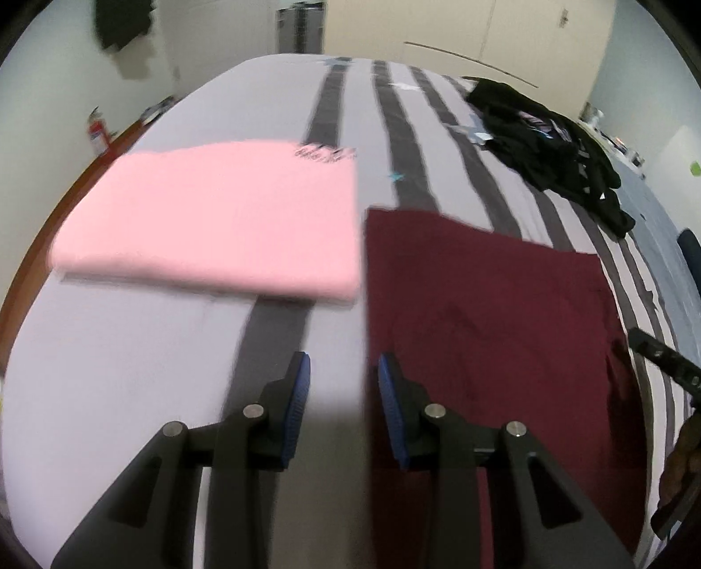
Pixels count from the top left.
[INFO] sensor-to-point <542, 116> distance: 31.0 centimeters
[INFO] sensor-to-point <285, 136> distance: 29.2 centimeters
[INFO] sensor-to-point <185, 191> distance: 18.9 centimeters
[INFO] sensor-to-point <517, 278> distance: 19.1 centimeters
